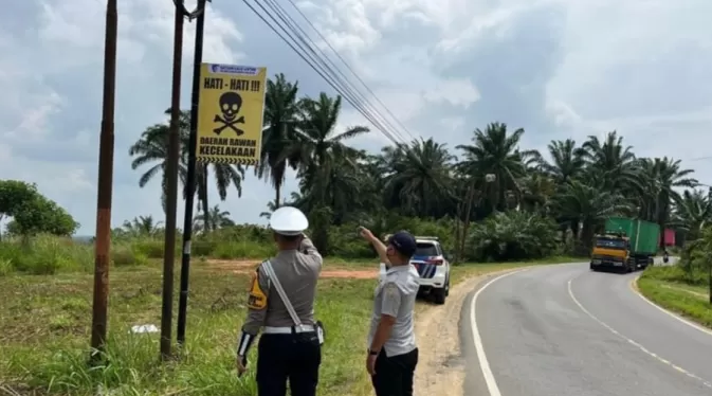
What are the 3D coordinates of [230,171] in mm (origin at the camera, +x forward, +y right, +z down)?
(53823, -10179, -2179)

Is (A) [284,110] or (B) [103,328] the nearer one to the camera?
(B) [103,328]

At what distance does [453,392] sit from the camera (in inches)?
322

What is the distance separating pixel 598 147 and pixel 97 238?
73.4m

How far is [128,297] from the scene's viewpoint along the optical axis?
629 inches

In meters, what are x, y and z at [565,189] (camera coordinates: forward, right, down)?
(67.82, 21.57, -0.92)

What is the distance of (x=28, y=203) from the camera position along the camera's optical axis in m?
54.8

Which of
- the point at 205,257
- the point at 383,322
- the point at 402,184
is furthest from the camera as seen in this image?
the point at 402,184

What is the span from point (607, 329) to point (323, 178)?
3904 centimetres

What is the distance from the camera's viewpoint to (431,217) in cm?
6760

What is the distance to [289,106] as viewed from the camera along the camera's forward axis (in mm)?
53080

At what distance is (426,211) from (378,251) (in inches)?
2588

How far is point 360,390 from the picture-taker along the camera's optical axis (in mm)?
7208

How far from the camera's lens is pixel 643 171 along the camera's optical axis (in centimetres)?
7390

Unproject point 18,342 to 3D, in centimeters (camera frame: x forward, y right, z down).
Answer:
(932, -472, 202)

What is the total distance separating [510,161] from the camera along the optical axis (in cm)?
6497

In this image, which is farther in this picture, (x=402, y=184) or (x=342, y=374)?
(x=402, y=184)

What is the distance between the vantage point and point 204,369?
22.7 ft

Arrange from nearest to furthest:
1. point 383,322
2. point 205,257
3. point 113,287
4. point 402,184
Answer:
1. point 383,322
2. point 113,287
3. point 205,257
4. point 402,184

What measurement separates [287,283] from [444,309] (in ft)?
45.8

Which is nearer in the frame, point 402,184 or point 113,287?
point 113,287

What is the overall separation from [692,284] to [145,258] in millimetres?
31474

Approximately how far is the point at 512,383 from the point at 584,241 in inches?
2418
